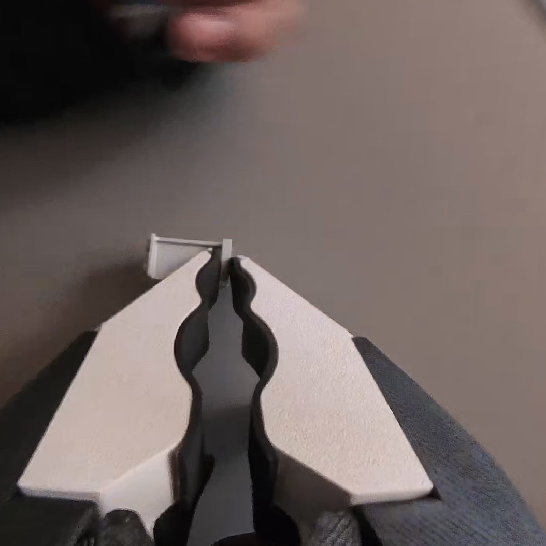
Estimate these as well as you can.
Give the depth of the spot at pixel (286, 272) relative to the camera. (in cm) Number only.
15.5
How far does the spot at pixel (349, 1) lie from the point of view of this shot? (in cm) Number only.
17.9
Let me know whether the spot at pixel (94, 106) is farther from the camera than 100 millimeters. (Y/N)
Y.
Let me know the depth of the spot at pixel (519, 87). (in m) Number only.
0.160
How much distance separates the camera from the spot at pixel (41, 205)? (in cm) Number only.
17.8
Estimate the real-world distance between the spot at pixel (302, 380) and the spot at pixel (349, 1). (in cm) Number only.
16.3
